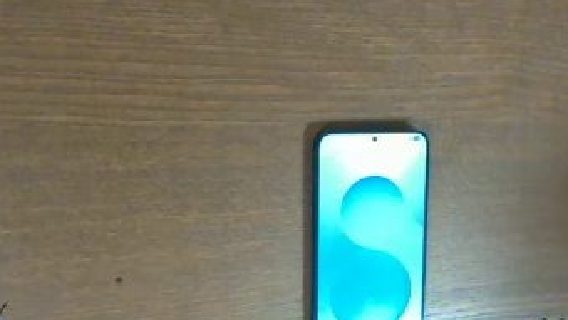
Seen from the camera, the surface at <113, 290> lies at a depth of 30.9 cm.
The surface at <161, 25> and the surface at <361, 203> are 15.8 cm apart.
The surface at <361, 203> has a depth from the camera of 33.8 cm.
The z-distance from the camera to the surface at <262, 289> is 33.4 cm.
